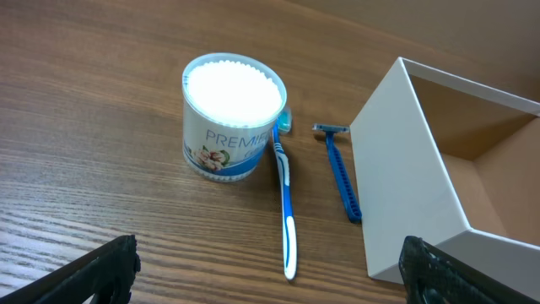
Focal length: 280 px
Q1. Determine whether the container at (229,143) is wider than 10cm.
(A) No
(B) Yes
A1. (A)

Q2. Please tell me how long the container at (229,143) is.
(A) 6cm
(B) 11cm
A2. (B)

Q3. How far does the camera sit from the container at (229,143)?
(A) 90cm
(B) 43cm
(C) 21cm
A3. (C)

